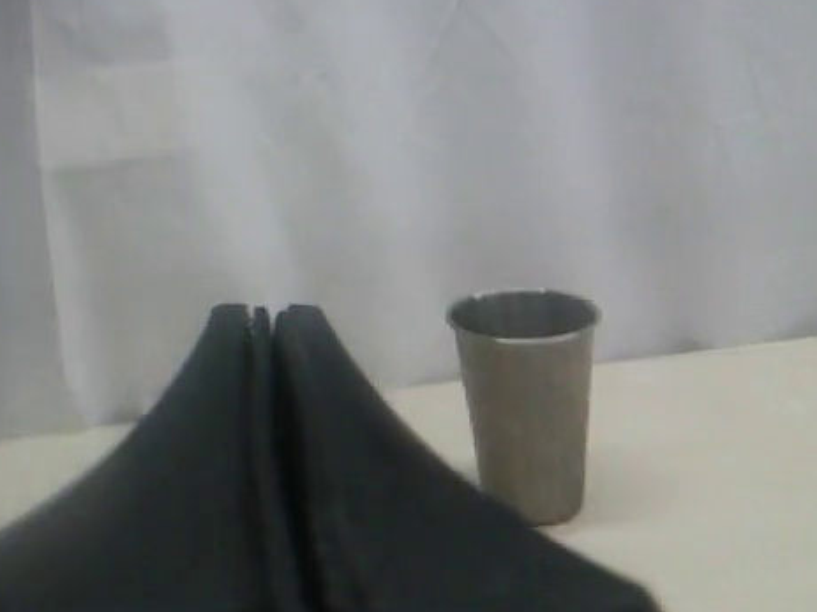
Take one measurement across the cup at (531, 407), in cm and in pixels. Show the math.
Actual size ≈ 6.9 cm
Edge pixels: (468, 407), (588, 407)
Size in the image = 588 - 468 = 120 px
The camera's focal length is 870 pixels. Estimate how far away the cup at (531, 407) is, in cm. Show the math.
Depth = focal length × actual size / size in the image = 870 × 6.9 / 120 = 50.0 cm
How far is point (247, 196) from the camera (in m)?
0.69
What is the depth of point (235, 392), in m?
0.09
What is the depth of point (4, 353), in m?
0.70
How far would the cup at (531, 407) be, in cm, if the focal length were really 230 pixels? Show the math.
Depth = focal length × actual size / size in the image = 230 × 6.9 / 120 = 13.2 cm
